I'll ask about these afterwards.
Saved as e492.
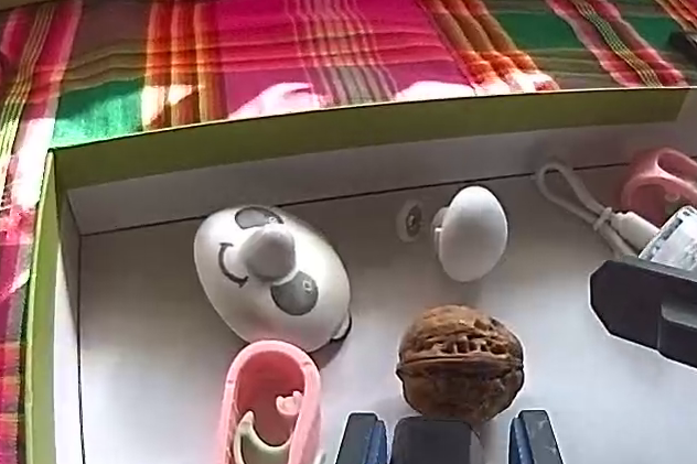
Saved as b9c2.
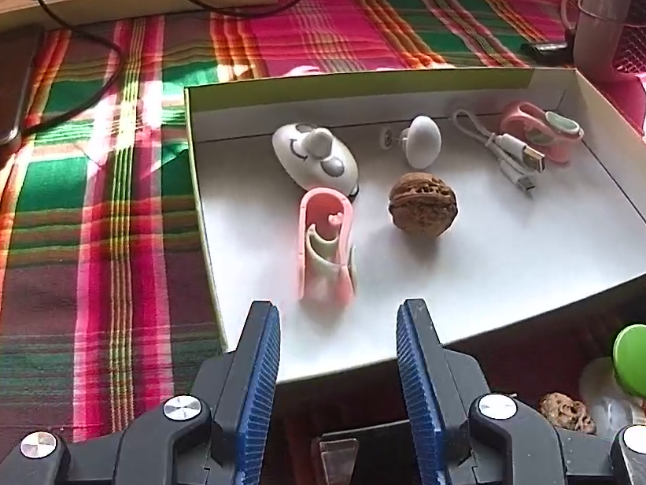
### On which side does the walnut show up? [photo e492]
Right.

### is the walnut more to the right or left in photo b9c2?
Right.

